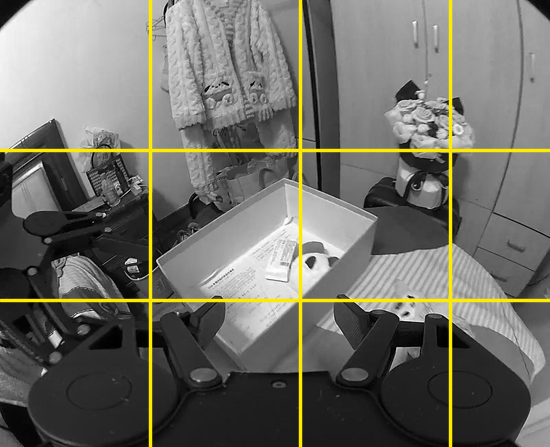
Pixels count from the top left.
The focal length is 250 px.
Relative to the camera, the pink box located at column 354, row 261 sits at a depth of 37.1 cm.
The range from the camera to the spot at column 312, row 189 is 44.7 cm.
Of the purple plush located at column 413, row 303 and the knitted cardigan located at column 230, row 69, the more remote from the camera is the knitted cardigan.
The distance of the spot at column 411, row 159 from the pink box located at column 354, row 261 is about 47.0 cm.
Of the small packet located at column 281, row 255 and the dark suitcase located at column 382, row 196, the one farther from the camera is the dark suitcase.
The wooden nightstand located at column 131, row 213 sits 111.4 cm from the camera.
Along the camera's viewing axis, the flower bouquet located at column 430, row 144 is 55.1 cm out.
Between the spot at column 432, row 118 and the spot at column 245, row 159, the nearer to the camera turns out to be the spot at column 432, row 118.
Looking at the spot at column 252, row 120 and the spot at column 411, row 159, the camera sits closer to the spot at column 411, row 159.
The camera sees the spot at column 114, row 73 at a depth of 96.0 cm.
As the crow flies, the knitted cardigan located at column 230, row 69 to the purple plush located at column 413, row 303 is 101.1 cm.
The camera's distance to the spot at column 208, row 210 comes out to 183.5 cm.
